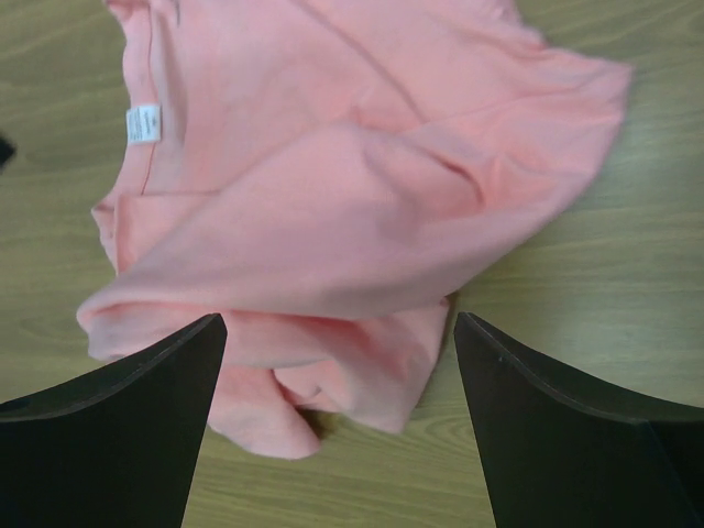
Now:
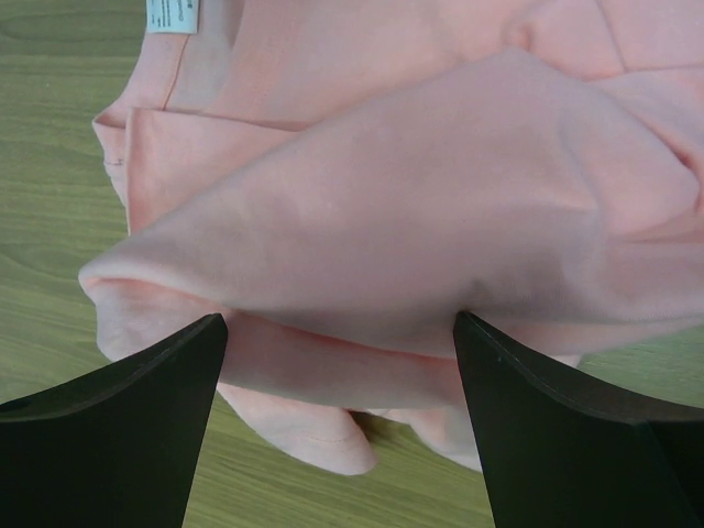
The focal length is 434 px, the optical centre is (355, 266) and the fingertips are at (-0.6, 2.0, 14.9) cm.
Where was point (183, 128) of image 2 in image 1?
[154, 205]
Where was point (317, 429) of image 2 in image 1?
[267, 419]
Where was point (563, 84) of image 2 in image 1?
[374, 135]
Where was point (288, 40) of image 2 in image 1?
[218, 137]
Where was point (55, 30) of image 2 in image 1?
[66, 152]
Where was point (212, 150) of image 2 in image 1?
[175, 216]
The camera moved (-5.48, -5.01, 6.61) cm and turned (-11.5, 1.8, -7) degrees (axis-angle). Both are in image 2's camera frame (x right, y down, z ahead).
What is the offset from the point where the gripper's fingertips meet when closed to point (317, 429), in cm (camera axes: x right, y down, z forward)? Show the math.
In image 1: (267, 419)
Lens distortion: small
Corrected for the turn = (267, 419) rotated by (11.5, -1.8, 7) degrees = (245, 315)
Disparity in y = 315 - 429 = -114 px
Pixels from centre = 315 - 266 = 49 px
Depth = (focal length * move down - pixels from centre * move ahead) / disparity = (434 * (-5.01) - 49 * 6.61) / (-114) = (-2174.34 - 323.89) / (-114) = -2498.23 / (-114) = 21.9 cm
Right of the camera = (x - centre x) * depth / focal length = (317 - 355) * 21.9 / 434 = -1.9 cm
Down from the camera = (y - centre y) * depth / focal length = (429 - 266) * 21.9 / 434 = 8.2 cm
From the fingertips = (right, down, depth) - fingertips = (-1.9, 8.2, 21.9) - (-0.6, 2.0, 14.9) = (-1.3, 6.2, 7.0) cm
Between the fingers? no
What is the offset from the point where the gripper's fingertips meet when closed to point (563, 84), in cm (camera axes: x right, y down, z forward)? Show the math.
In image 1: (374, 135)
Lens distortion: small
Corrected for the turn = (374, 135) rotated by (11.5, -1.8, 7) degrees = (384, 36)
Disparity in x = 384 - 563 = -179 px
Pixels from centre = 384 - 355 = 29 px
Depth = (focal length * move right - pixels from centre * move ahead) / disparity = (434 * (-5.48) - 29 * 6.61) / (-179) = (-2378.32 - 191.69) / (-179) = -2570.01 / (-179) = 14.4 cm
Right of the camera = (x - centre x) * depth / focal length = (563 - 355) * 14.4 / 434 = 6.9 cm
Down from the camera = (y - centre y) * depth / focal length = (84 - 266) * 14.4 / 434 = -6.0 cm
From the fingertips = (right, down, depth) - fingertips = (6.9, -6.0, 14.4) - (-0.6, 2.0, 14.9) = (7.5, -8.0, -0.5) cm
Between the fingers? no
